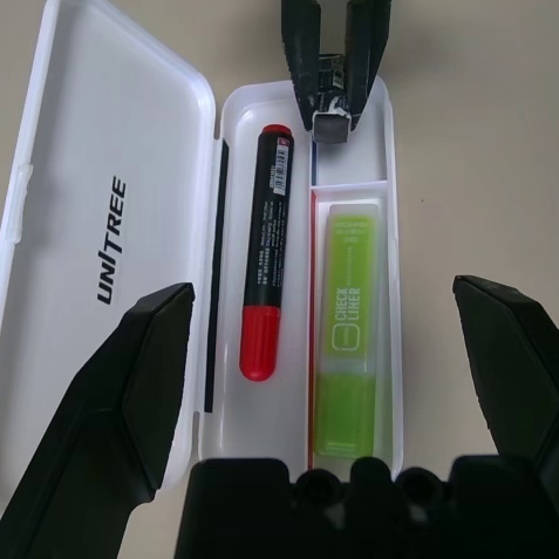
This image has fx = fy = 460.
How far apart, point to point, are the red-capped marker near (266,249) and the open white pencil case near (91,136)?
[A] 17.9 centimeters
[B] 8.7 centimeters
[B]
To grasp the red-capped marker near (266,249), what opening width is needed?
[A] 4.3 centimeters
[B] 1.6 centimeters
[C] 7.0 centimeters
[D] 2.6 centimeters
[B]
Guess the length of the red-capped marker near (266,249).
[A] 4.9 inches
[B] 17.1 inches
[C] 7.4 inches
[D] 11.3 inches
[A]
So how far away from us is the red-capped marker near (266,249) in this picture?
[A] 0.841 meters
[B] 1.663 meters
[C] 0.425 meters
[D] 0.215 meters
[D]
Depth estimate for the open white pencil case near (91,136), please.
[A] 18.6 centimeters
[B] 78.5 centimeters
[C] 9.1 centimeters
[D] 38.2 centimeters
[A]
